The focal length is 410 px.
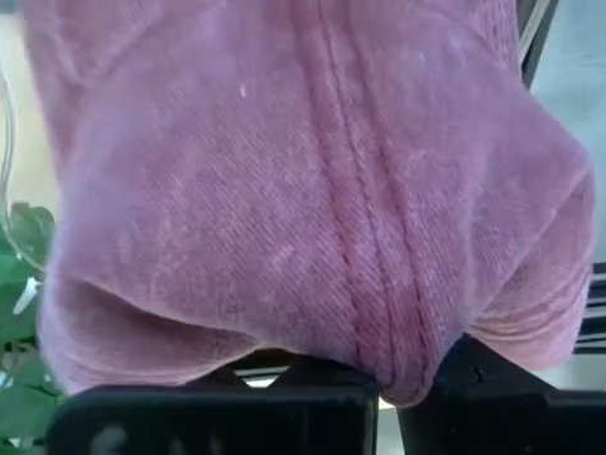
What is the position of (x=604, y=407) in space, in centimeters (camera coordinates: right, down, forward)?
(2.6, 1.5, 3.3)

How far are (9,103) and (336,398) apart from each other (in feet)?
0.83

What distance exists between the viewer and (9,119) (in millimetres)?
223

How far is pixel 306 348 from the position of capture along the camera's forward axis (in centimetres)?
6.9

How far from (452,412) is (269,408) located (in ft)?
0.09

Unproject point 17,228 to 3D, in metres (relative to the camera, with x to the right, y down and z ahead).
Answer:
(-0.136, 0.000, 0.202)

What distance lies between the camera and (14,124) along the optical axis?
0.23 metres

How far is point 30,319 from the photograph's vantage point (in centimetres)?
20.2

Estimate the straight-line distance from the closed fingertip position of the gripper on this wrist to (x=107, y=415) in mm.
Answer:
81

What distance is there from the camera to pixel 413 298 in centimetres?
7.0

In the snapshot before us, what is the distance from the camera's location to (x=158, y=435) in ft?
0.12

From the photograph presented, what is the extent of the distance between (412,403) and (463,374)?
11mm

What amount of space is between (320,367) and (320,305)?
0.01 metres

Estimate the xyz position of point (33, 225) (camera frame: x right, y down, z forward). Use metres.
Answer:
(-0.131, -0.001, 0.207)

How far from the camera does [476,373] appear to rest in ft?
0.20

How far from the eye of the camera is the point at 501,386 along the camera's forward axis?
0.180 ft

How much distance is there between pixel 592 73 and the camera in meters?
1.11

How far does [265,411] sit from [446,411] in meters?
0.03

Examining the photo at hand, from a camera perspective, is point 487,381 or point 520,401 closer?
point 520,401

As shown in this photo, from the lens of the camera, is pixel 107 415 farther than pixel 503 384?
No

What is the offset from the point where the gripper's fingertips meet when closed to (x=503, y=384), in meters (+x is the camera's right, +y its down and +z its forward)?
(0.011, 0.002, -0.053)
